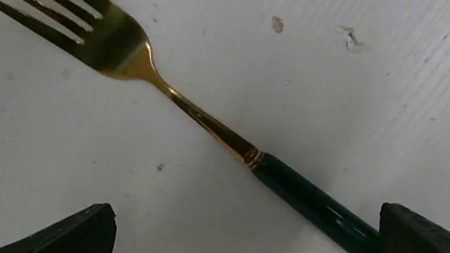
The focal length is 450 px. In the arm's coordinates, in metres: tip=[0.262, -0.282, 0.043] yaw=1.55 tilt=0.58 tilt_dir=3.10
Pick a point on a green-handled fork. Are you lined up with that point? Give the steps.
Green-handled fork: at (109, 40)
Going straight down, the gripper lands at: (245, 182)
Error right in the picture ≈ -0.046 m
Error up in the picture ≈ 0.055 m
Picture right, in the arm's axes = (cos(yaw), sin(yaw)) = (cos(1.55), sin(1.55)) = (0.021, 1.000)
Picture up, in the arm's axes = (-sin(yaw), cos(yaw)) = (-1.000, 0.021)
Move = error right × picture right + error up × picture up = -0.046 × (0.021, 1.000) + 0.055 × (-1.000, 0.021) = (-0.056, -0.045) m
New position = tip + move = (0.262, -0.282) + (-0.056, -0.045) = (0.206, -0.327) m
Distance to move = √((-0.056)² + (-0.045)²) = 0.072 m
Lined up (within 0.02 m)? 0.072 ≥ 0.02, so no
